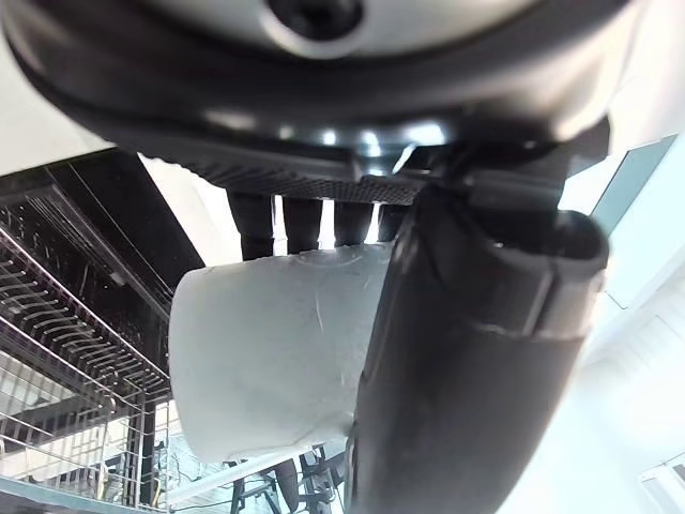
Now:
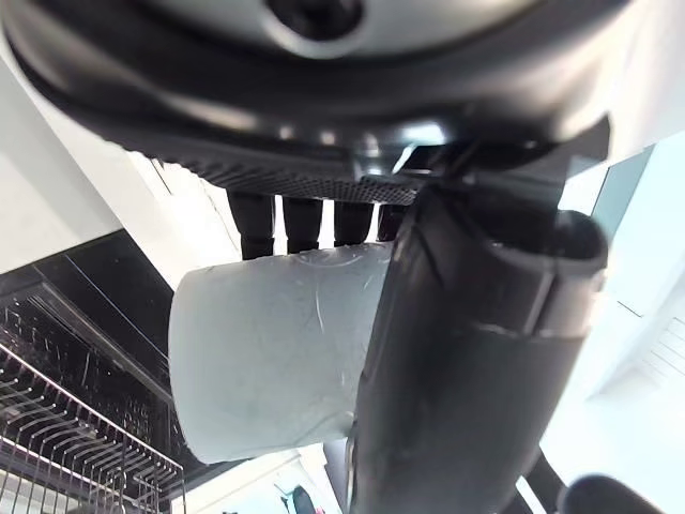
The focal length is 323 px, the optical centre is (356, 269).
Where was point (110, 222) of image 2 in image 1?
hidden
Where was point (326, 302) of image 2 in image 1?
moved
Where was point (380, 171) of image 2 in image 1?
on the gripper
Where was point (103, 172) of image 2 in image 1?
hidden
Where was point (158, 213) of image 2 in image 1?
hidden
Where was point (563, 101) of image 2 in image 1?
on the gripper
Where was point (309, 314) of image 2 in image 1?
moved
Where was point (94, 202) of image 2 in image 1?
hidden
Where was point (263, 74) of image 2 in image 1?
on the gripper
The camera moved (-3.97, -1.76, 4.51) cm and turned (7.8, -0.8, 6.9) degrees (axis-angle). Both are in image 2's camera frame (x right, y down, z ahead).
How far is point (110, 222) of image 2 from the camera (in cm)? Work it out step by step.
In image 1: hidden, so can't triangulate
Estimated depth ≈ 31.7 cm
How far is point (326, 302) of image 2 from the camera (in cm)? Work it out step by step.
In image 1: it moved, so can't triangulate
Estimated depth ≈ 10.0 cm
